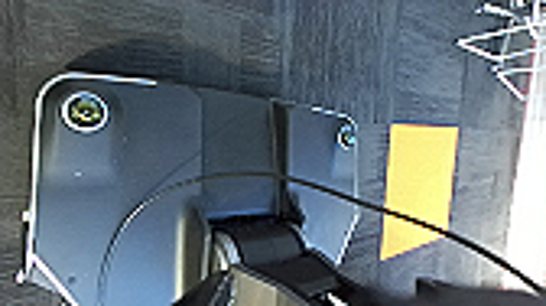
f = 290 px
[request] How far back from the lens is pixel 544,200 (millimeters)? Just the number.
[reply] 2174
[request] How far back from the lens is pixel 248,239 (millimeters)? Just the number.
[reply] 483
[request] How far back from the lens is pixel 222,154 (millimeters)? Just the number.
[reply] 572
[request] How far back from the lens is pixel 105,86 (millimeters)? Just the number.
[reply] 428
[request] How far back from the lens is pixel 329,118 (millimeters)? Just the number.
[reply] 698
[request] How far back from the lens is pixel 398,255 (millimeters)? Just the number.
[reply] 1469
